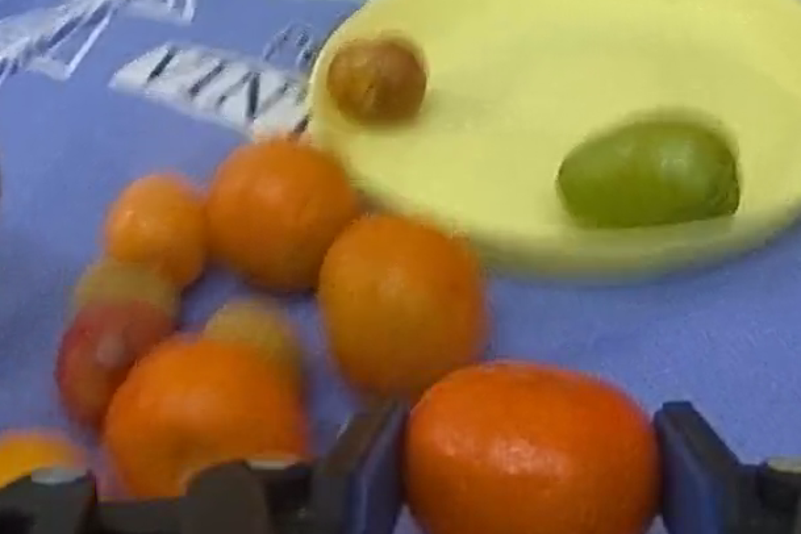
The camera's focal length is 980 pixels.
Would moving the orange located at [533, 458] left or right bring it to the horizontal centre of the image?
left

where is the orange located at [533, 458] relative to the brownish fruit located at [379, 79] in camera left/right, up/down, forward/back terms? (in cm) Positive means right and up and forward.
[4.7, -6.8, -19.0]

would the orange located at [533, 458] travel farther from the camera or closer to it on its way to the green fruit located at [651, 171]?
farther

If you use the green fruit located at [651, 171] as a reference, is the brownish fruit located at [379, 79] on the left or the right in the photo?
left

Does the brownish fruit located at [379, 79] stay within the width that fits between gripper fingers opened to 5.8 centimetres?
yes

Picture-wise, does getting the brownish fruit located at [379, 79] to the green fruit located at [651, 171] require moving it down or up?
down

